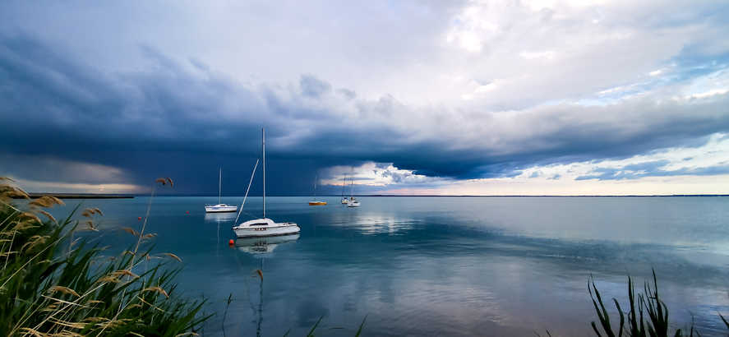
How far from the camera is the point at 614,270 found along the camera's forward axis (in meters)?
29.1

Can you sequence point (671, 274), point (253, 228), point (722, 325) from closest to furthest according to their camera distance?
point (722, 325) < point (671, 274) < point (253, 228)

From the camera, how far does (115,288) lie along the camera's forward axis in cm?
411

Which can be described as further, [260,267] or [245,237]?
[245,237]

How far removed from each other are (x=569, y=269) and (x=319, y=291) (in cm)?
2390

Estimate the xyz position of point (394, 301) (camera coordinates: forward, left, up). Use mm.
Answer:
(19500, -1926, -8408)

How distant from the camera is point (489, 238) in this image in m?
49.8

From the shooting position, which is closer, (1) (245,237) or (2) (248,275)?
(2) (248,275)

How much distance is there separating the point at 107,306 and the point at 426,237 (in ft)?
161

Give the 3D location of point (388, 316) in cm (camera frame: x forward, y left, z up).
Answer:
(1703, -132, -821)

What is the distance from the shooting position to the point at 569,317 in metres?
17.2

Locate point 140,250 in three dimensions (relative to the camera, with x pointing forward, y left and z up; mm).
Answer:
(32062, 23283, -8517)

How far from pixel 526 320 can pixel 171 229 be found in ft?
215

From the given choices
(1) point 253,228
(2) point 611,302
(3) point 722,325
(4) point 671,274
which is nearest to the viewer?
(3) point 722,325

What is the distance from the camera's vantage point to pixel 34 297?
3.36m

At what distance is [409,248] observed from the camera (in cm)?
3994

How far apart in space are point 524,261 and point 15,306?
121ft

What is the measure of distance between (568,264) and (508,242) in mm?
14170

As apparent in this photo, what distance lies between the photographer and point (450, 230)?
2386 inches

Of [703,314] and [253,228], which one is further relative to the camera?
[253,228]

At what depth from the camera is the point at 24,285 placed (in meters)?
3.34

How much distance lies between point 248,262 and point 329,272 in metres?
9.13

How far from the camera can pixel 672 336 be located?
13.6 metres
